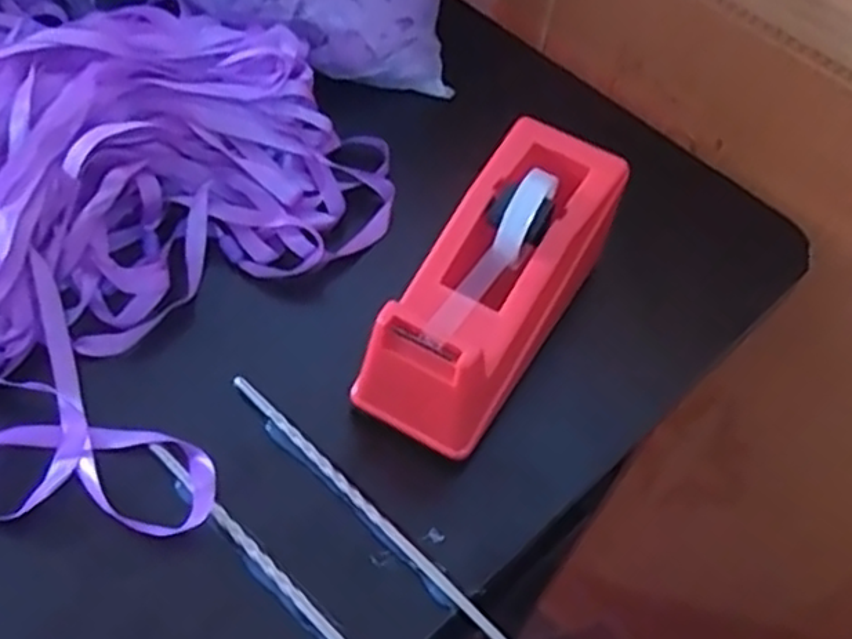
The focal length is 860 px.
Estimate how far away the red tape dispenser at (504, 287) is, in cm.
38.9
